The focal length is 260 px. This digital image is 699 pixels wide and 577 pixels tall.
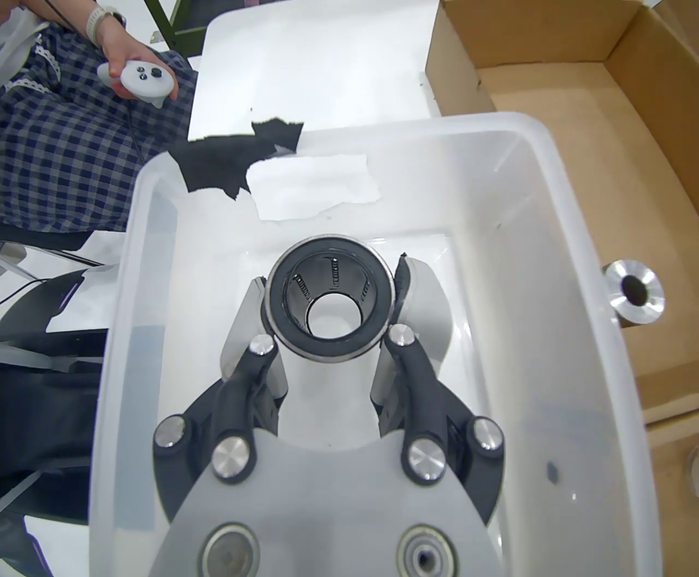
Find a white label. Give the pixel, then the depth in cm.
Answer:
(315,187), 14.8 cm

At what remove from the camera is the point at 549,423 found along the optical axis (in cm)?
12.1

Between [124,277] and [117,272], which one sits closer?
[124,277]

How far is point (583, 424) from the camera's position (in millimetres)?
98

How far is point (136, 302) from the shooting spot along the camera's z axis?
113mm

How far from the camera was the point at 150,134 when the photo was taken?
0.420m

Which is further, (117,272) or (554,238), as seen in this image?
(117,272)

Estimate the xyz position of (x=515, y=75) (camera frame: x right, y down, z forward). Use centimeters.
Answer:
(18.1, -20.8, 24.9)

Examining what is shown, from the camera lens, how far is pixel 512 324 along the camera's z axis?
0.153 m

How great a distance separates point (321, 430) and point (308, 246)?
13.2cm

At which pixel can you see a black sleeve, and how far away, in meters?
(330, 306), 0.197 meters

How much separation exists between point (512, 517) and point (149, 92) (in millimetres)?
588

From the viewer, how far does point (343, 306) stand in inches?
7.74

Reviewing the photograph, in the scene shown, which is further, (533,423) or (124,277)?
(533,423)

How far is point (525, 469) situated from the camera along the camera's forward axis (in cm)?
14.1

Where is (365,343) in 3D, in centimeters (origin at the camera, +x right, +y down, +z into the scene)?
(0.9, 2.5, 9.6)

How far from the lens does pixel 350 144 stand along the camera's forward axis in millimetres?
122

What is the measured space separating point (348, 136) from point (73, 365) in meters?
0.680

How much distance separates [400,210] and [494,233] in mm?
62
